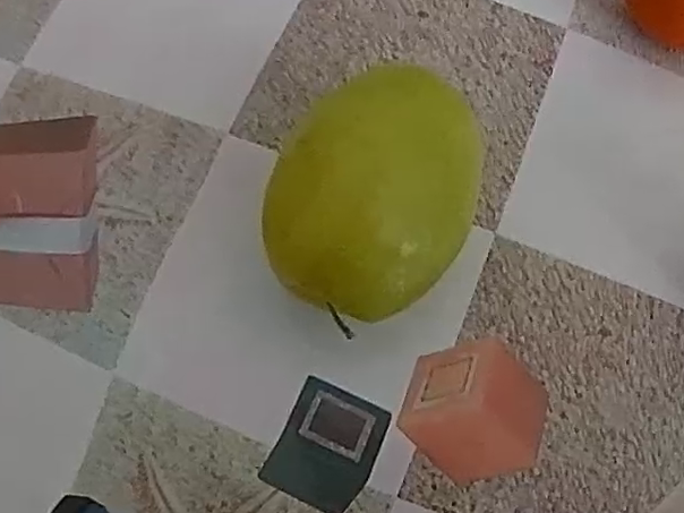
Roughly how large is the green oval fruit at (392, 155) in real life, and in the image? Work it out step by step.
Actual size ≈ 5.0 cm
Endpoints: (317, 307), (434, 73)
Apparent size = √((434 - 317)² + (307 - 73)²) = 262 px
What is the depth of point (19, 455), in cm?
14.0
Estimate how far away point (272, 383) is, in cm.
14.6
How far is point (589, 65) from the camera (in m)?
0.167
